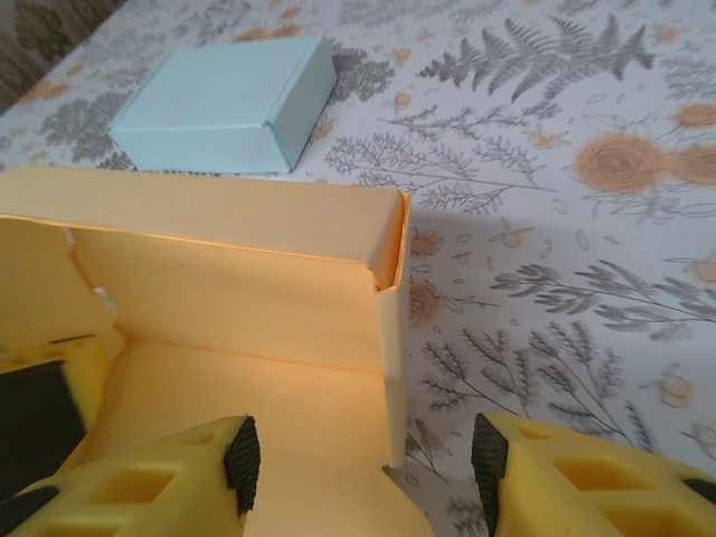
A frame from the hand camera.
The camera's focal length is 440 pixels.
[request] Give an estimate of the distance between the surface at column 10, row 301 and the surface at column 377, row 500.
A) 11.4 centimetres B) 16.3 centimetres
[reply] B
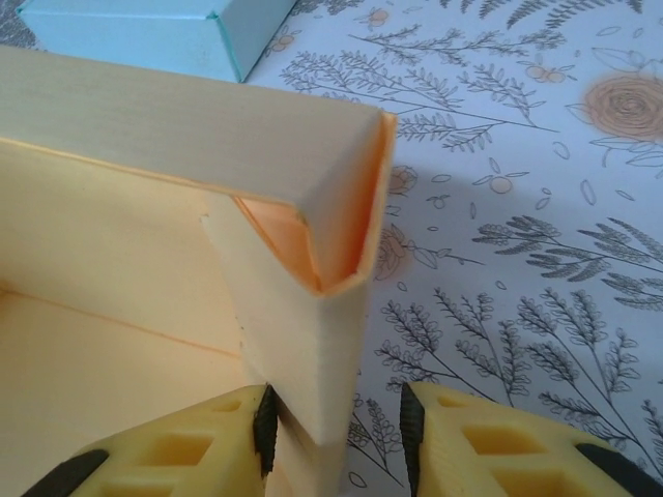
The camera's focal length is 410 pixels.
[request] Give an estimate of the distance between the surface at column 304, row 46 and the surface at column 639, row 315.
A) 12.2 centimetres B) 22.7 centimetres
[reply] B
